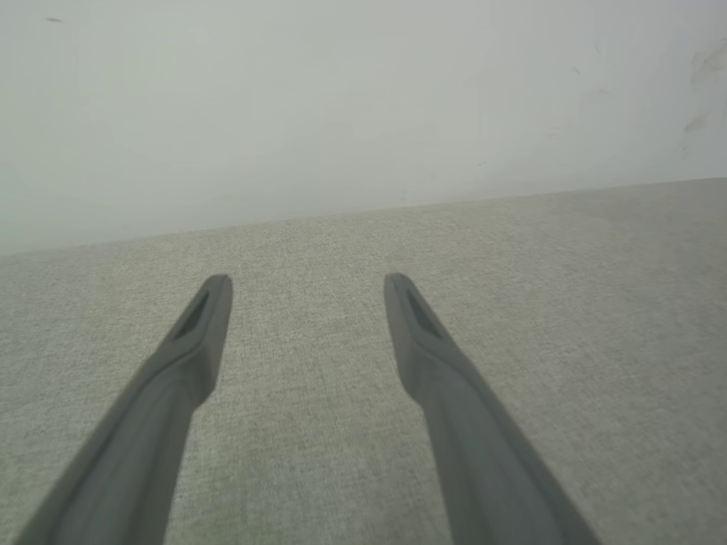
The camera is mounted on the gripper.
[request] Compute the depth of the spot at <10, 130> in camera coordinates.
[A] 8.7 centimeters
[B] 17.5 centimeters
[C] 35.4 centimeters
[reply] [C] 35.4 centimeters
[request] Measure the pale wall located at <292, 106> to the spot at <11, 488>, straight line.
[A] 11.7 centimeters
[B] 41.1 centimeters
[C] 22.0 centimeters
[reply] [B] 41.1 centimeters
[request] Estimate how far from the lens the pale wall located at <292, 106> is.
[A] 43.1 centimeters
[B] 118.3 centimeters
[C] 71.4 centimeters
[D] 26.0 centimeters
[reply] [A] 43.1 centimeters
[request] Which is the far one, the spot at <304, 287> or the spot at <717, 498>?
[A] the spot at <304, 287>
[B] the spot at <717, 498>
[reply] [A] the spot at <304, 287>
